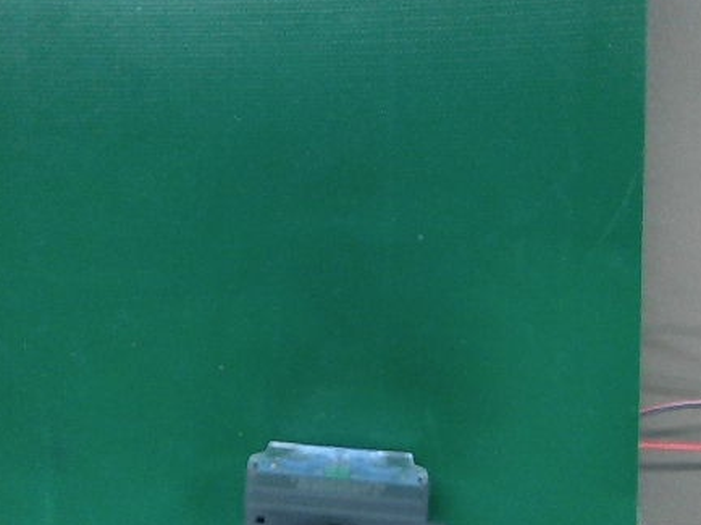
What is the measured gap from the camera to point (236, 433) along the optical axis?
16.4 cm

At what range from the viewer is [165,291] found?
16.2 cm

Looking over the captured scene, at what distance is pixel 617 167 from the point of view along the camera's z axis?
0.522 ft

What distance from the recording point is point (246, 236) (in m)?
0.16

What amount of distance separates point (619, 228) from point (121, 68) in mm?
110

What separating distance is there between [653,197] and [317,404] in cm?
13.2

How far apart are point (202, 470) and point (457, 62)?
0.10 m

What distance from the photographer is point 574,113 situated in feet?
0.52

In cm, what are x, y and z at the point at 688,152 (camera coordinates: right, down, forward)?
(10.3, -3.3, 23.3)

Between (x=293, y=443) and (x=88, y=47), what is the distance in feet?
0.32

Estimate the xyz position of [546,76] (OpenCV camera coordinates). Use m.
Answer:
(0.041, -0.038, 0.159)

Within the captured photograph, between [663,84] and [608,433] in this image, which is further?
[663,84]

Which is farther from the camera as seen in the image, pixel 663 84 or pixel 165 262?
pixel 663 84

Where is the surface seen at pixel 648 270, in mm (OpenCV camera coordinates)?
(91, 3, 234)

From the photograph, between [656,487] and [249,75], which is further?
[656,487]

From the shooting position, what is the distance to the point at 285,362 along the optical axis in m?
0.16

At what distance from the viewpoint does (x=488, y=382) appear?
0.16 meters

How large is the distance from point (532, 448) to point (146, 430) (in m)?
0.09

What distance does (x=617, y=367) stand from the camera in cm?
16.0

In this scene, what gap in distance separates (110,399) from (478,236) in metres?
0.09

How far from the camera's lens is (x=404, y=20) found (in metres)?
0.16
